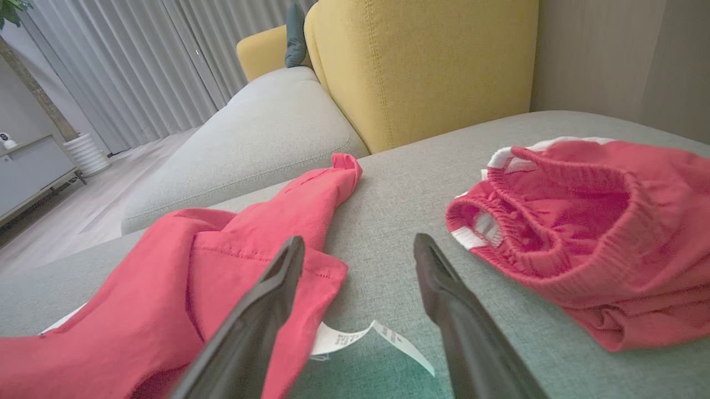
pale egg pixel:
Not visible.
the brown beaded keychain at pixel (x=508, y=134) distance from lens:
No brown beaded keychain in this image.
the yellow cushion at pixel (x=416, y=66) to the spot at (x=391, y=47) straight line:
4.9 cm.
